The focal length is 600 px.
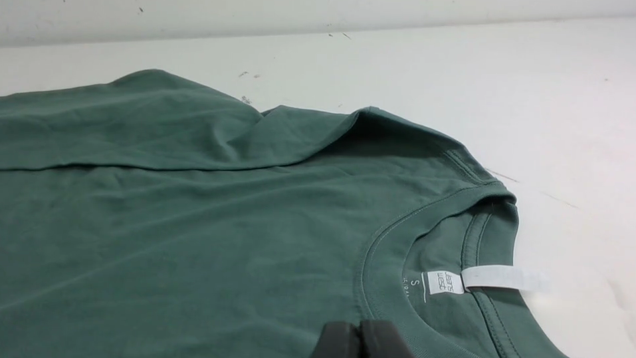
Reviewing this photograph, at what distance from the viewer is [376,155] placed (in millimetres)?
470

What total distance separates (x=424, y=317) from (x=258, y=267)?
10.7cm

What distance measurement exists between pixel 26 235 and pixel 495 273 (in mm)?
295

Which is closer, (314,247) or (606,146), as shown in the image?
(314,247)

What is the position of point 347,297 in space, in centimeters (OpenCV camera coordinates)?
(1.7, 6.8, 34.0)

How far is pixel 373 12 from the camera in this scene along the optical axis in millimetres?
740

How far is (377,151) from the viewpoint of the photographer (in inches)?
18.62

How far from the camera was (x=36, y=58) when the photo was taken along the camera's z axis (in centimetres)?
70.2

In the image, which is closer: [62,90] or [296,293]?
[296,293]

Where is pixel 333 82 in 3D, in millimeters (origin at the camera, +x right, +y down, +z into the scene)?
(16, -97, 609)

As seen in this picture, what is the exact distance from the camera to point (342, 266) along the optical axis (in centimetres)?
36.3

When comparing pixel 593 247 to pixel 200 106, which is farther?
pixel 200 106

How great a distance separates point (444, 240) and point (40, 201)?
0.276m

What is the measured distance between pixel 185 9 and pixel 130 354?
515 mm

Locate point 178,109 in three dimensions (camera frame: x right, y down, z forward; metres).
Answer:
(-0.119, -0.059, 0.523)

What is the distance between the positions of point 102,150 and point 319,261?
0.220 m

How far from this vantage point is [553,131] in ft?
1.637

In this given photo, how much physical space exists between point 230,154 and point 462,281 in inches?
8.36

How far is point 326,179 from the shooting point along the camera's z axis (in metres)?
0.445

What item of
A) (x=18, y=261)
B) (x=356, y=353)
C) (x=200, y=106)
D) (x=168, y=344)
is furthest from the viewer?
(x=200, y=106)

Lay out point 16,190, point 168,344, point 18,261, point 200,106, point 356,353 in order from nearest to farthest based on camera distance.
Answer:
point 356,353 < point 168,344 < point 18,261 < point 16,190 < point 200,106

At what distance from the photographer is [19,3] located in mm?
729

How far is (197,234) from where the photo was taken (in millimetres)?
398
